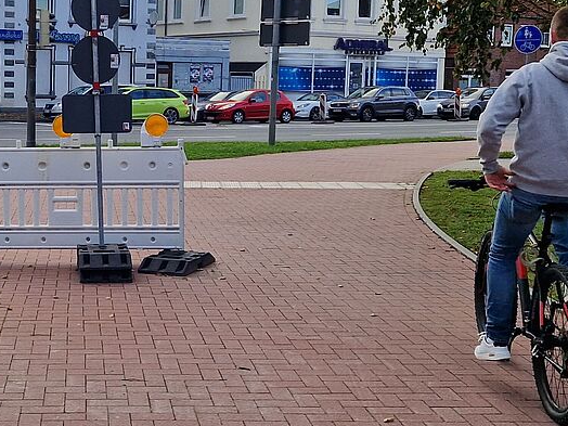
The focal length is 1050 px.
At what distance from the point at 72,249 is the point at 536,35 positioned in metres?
16.9

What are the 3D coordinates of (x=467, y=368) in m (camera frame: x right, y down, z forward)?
(1.05, 0.90, 6.46)

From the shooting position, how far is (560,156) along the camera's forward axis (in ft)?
18.4

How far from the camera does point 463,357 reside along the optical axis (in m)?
6.72

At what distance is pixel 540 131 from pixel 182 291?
3.57m

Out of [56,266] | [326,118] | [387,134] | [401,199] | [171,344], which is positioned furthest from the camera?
[326,118]

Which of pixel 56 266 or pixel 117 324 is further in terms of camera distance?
pixel 56 266

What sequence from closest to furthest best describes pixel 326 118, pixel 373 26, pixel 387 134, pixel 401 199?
1. pixel 401 199
2. pixel 387 134
3. pixel 326 118
4. pixel 373 26

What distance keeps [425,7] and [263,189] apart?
4984 millimetres

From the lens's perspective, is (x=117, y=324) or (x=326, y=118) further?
(x=326, y=118)

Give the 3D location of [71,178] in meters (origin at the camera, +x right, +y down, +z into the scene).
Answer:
(-1.89, -0.31, 9.25)

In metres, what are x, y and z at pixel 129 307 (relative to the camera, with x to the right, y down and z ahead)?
(-1.13, 0.69, 7.66)

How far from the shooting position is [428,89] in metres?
60.0

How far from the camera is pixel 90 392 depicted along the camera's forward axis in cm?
551

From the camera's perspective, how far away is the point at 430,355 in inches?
265

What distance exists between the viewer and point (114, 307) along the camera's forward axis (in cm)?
764

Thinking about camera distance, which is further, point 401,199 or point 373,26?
point 373,26

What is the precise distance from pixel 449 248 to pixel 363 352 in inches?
183

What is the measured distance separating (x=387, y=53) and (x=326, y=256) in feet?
171

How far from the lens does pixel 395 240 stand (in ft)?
37.8

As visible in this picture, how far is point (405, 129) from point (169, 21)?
27.7 m

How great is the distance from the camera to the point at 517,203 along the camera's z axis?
5.81 meters

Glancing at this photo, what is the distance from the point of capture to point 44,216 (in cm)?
930
